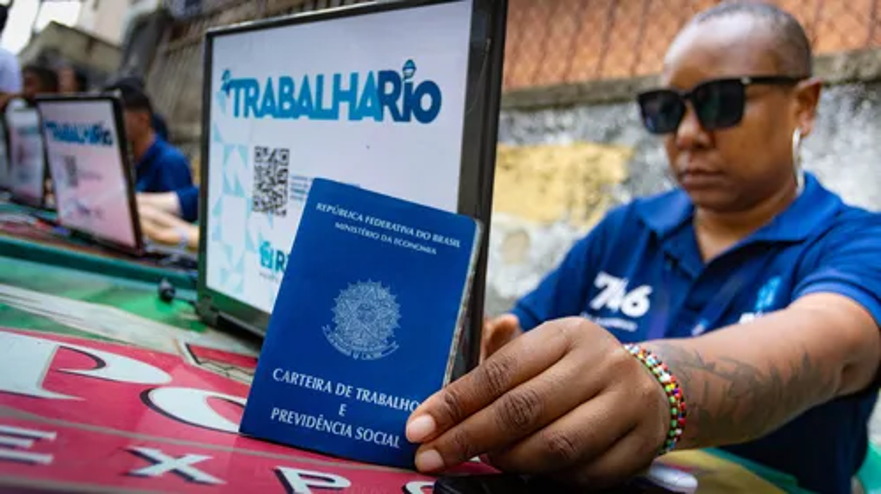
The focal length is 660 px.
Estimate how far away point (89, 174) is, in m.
1.49
